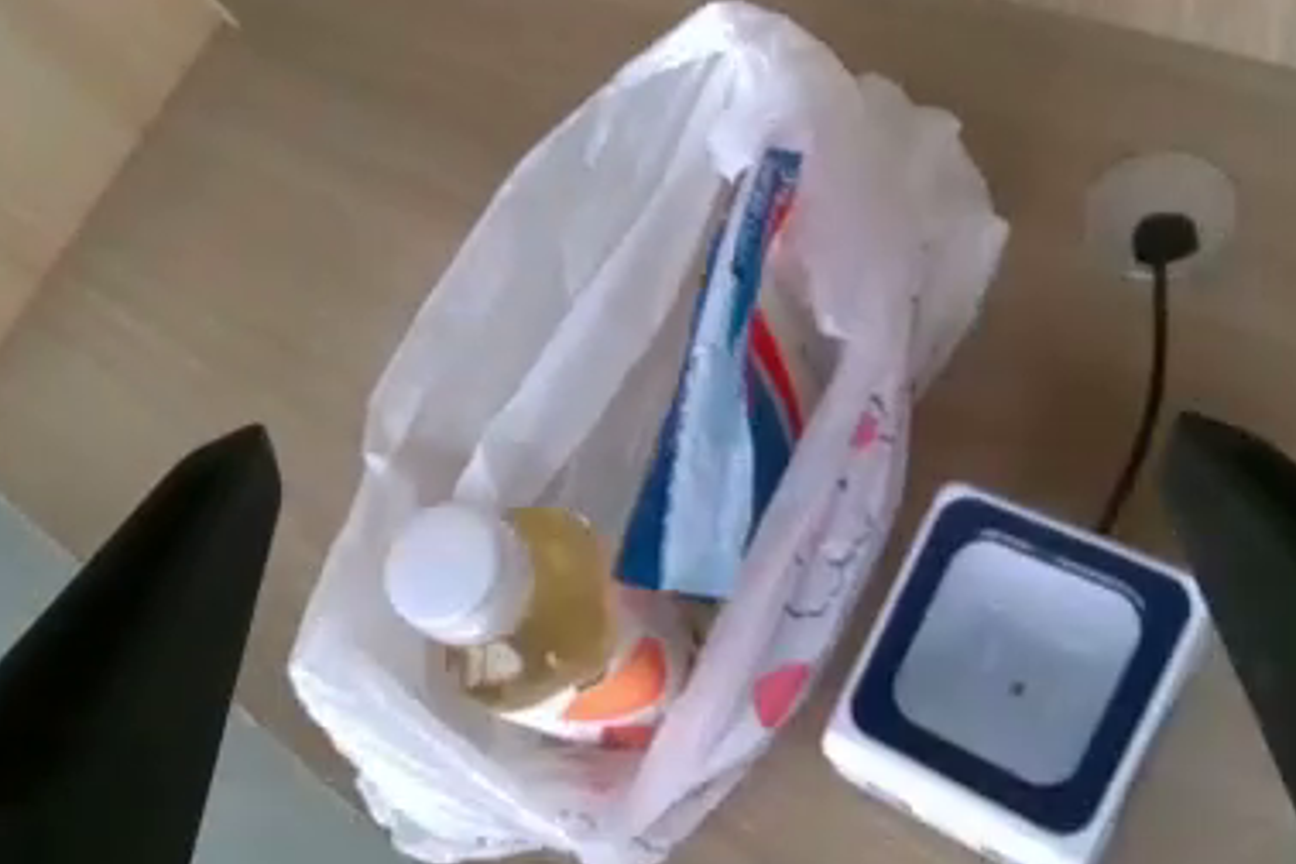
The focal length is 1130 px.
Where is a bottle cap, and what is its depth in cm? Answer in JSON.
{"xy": [461, 560], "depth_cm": 32.7}
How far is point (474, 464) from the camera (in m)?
0.503
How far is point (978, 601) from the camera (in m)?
0.386
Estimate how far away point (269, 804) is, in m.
1.374
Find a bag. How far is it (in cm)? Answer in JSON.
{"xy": [529, 382], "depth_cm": 49.3}
